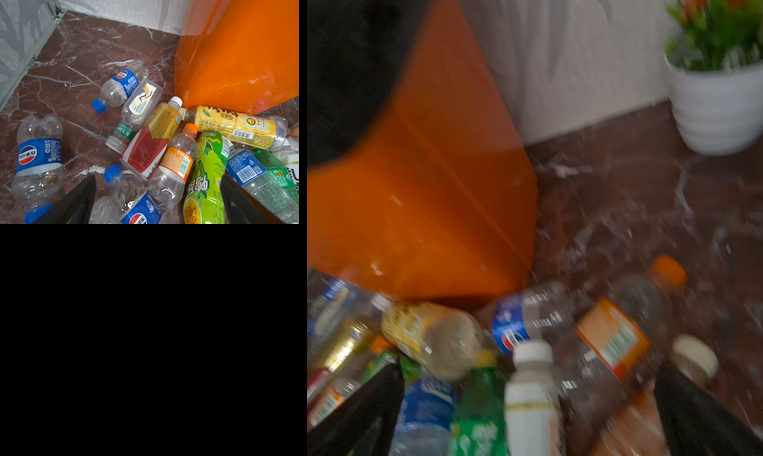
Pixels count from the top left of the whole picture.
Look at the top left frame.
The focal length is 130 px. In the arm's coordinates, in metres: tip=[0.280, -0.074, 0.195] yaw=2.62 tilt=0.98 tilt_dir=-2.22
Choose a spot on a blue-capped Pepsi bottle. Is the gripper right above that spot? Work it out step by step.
Blue-capped Pepsi bottle: pixel (130, 198)
Going straight down, the gripper lands at: (140, 185)
Error right in the image ≈ -0.016 m
Error up in the image ≈ -0.017 m
Image right, in the arm's axes = (cos(yaw), sin(yaw)) = (cos(2.62), sin(2.62)) = (-0.867, 0.498)
Image up, in the arm's axes = (-sin(yaw), cos(yaw)) = (-0.498, -0.867)
Move = error right × image right + error up × image up = -0.016 × (-0.867, 0.498) + (-0.017) × (-0.498, -0.867) = (0.022, 0.007) m
New position = tip + move = (0.280, -0.074) + (0.022, 0.007) = (0.302, -0.067) m
Length of the move = √(0.022² + 0.007²) = 0.023 m
Lined up (within 0.02 m)? 0.023 ≥ 0.02, so no
